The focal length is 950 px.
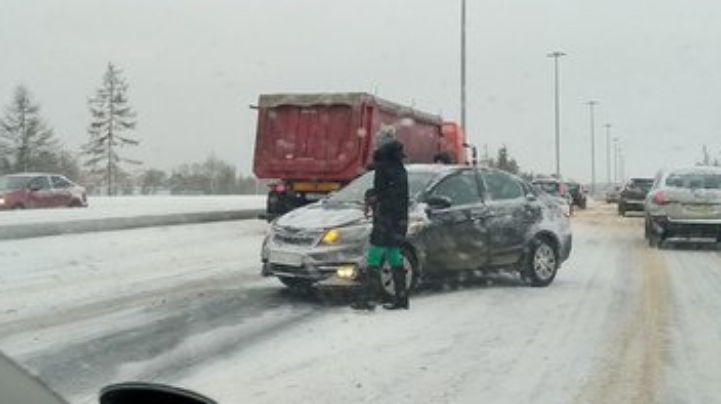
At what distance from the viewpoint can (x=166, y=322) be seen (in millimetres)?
7556

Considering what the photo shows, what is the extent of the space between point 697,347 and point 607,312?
202 centimetres

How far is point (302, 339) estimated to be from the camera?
7.14 m

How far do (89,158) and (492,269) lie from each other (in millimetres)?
8368

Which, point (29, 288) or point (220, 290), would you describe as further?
point (220, 290)

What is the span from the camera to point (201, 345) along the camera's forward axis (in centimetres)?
665

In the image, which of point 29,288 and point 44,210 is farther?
point 29,288

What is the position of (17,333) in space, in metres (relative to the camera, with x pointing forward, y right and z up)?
(4.02, -1.46, -0.56)

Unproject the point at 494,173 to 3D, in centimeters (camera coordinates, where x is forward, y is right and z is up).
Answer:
(1182, 167, 36)

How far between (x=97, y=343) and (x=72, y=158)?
3.05 meters

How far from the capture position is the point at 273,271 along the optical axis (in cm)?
983

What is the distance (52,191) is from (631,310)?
6.51 metres

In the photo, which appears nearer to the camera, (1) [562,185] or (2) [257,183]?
(2) [257,183]

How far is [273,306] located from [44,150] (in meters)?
5.90

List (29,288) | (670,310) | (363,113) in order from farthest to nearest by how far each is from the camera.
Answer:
(363,113) → (670,310) → (29,288)

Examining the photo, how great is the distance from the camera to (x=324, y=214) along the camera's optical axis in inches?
400

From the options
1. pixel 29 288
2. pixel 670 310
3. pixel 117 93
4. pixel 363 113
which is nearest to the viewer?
pixel 117 93

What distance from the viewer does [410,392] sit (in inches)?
208

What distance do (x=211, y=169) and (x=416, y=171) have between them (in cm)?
785

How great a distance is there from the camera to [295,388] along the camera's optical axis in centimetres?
523

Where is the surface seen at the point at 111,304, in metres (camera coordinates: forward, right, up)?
(8.27, -2.18, -0.89)

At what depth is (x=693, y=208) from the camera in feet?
59.0

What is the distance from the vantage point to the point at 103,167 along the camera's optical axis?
3390mm
